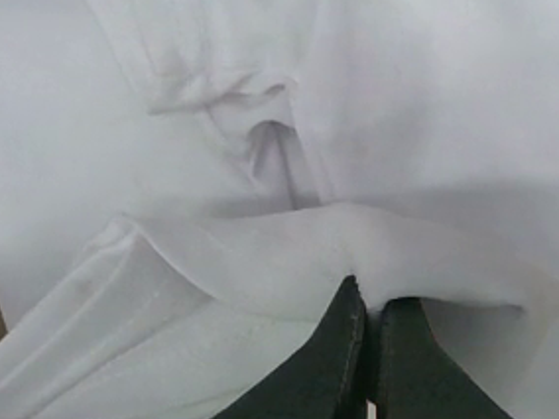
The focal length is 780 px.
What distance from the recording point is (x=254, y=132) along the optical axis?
243 millimetres

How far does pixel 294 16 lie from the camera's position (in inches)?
9.17

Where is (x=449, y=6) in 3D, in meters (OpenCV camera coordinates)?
(0.049, -0.059, 0.217)

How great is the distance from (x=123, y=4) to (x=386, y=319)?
0.167 m

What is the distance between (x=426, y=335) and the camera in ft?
0.362

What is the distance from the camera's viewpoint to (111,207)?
0.875 feet

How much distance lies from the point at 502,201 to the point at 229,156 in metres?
0.087

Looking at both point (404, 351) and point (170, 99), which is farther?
point (170, 99)

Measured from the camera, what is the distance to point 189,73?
0.797 ft

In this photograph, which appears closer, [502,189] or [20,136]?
[502,189]

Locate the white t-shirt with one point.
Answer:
(426,248)

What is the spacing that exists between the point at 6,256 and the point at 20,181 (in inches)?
1.06

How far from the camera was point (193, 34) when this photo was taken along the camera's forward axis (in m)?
0.241

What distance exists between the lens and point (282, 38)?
0.768 ft

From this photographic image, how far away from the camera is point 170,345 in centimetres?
22.2

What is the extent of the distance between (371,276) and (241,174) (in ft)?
0.341

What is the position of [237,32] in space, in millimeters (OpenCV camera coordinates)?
(-12, -54, 238)

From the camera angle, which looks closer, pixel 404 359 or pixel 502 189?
pixel 404 359
